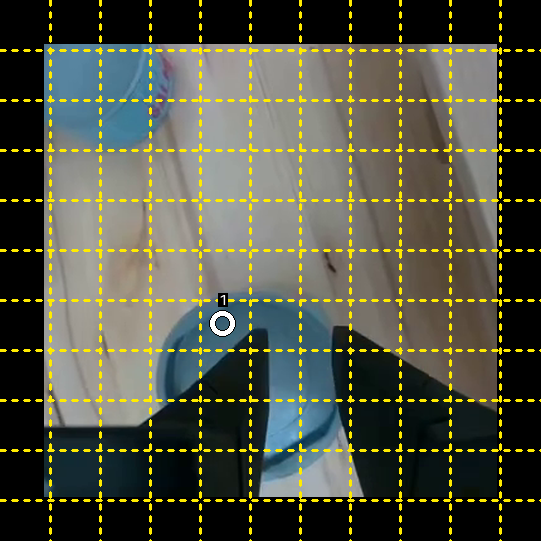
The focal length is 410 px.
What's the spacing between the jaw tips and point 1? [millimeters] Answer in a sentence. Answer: The gap from the gripper tips to point 1 is around 42 mm.
